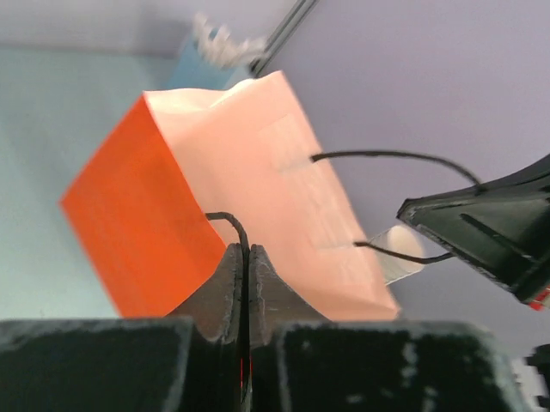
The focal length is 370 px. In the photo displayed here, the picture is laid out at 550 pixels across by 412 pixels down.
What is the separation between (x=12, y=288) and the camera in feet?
1.52

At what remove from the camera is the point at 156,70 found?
0.80m

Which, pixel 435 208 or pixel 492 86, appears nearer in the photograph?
pixel 435 208

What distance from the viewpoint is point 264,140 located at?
248mm

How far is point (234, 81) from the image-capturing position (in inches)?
37.38

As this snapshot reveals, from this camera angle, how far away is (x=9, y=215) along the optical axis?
0.50 metres

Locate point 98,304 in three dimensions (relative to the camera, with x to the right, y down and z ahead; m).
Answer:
(-0.258, 0.144, 0.520)

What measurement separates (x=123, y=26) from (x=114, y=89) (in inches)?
4.99

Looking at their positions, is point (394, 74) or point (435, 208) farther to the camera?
point (394, 74)

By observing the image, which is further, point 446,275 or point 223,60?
point 446,275

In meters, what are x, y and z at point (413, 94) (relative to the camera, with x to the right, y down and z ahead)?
(0.286, -0.231, 0.784)

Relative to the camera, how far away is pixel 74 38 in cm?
67.3

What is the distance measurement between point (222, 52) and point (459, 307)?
0.71 m

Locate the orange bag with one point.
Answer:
(134, 232)

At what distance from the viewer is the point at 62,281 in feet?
1.66

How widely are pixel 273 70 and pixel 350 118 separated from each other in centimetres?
27.9

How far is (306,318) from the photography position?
0.08m

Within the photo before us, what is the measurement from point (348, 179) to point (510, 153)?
0.35 meters
